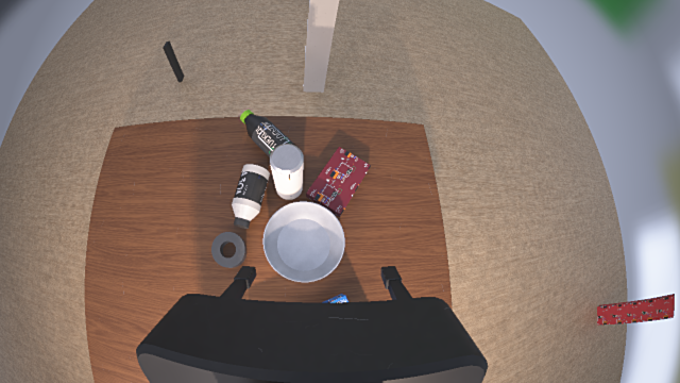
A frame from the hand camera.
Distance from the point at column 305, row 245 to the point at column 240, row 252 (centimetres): 12.3 cm
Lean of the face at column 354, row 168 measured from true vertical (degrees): 90°
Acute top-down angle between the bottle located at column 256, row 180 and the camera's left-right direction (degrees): 81°
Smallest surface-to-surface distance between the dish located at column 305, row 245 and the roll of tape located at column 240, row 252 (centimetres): 4.4 cm
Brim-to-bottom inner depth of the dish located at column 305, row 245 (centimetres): 4.5 cm
